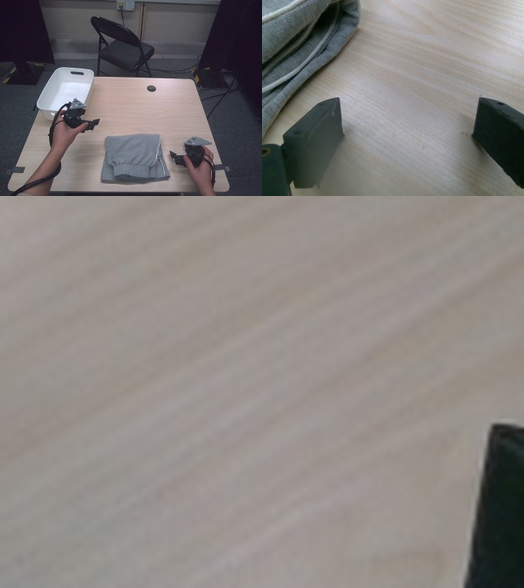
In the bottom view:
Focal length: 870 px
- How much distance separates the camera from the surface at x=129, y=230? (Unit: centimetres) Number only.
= 26.9
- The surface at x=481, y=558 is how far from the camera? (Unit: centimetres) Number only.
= 10.5
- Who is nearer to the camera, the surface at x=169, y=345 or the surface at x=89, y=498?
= surface at x=89, y=498
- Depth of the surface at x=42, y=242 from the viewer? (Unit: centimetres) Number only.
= 25.9
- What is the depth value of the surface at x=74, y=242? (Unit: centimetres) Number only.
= 26.2
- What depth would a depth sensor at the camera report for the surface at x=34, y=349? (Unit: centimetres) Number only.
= 23.5
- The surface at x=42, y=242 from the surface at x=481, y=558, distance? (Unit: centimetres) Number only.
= 19.0
